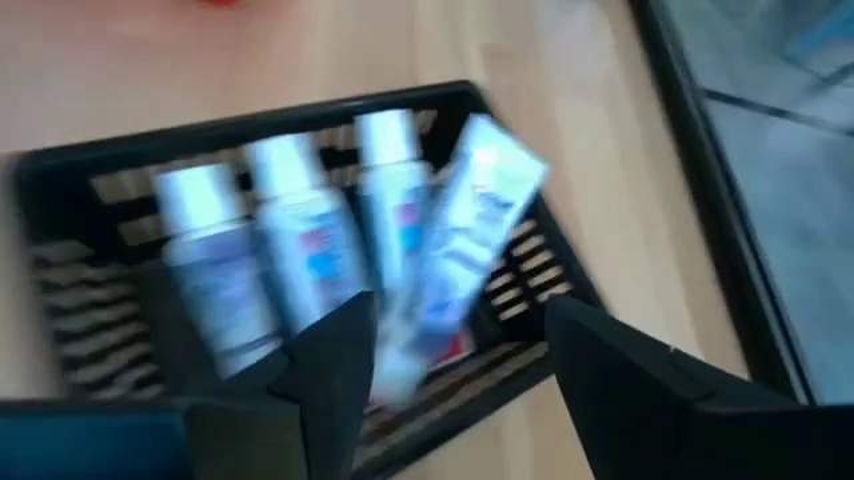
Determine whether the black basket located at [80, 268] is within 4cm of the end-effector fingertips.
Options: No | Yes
No
